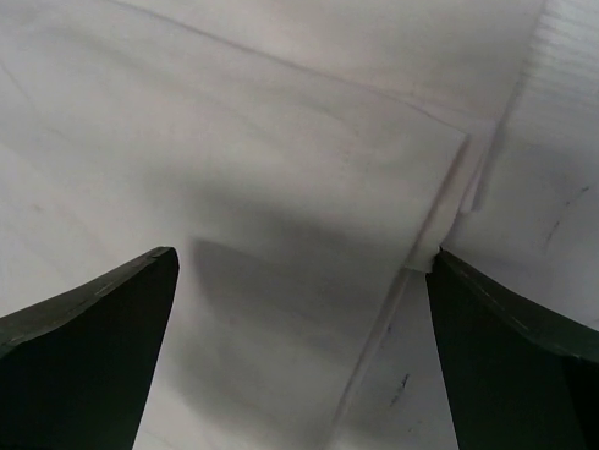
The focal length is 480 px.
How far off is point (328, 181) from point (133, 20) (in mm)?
78

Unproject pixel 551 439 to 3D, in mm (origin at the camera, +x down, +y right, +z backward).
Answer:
(32, 38, -70)

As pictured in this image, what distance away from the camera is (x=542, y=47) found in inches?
4.77

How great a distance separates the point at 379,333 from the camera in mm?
161

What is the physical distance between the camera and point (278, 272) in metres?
0.163

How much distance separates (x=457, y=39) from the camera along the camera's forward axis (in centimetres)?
12.6

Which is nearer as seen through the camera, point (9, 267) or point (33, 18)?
point (33, 18)

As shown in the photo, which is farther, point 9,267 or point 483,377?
point 9,267

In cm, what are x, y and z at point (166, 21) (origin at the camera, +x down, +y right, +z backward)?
(-6.2, -4.0, -14.5)

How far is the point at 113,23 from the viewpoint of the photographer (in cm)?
15.0

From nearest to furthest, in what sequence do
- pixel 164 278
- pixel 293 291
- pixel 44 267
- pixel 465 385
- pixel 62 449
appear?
pixel 62 449 < pixel 465 385 < pixel 164 278 < pixel 293 291 < pixel 44 267

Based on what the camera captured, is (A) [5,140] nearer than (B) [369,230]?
No

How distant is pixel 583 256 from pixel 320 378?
9.5 cm

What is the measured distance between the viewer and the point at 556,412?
0.069 meters

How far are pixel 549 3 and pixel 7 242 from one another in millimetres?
203

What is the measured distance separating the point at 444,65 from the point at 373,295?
0.244ft

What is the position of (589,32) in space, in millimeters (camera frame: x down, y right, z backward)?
(-50, 75, -117)

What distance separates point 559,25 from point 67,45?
14.8 centimetres

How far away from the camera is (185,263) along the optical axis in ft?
0.565

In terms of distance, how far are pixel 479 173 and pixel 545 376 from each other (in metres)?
0.076

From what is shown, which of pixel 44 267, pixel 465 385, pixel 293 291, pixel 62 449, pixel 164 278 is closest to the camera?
pixel 62 449

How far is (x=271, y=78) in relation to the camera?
5.62 inches

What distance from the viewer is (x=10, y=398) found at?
7.3cm
